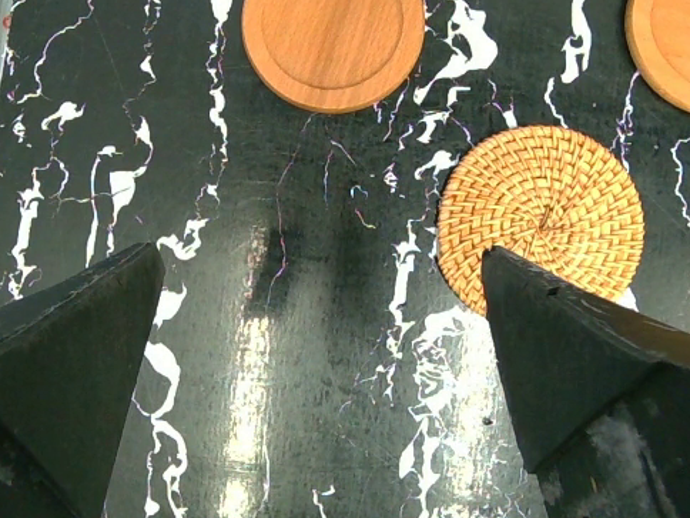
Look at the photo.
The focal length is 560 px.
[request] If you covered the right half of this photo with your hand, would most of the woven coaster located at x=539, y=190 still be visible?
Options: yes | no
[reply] no
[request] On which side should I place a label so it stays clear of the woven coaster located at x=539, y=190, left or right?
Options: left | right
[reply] left
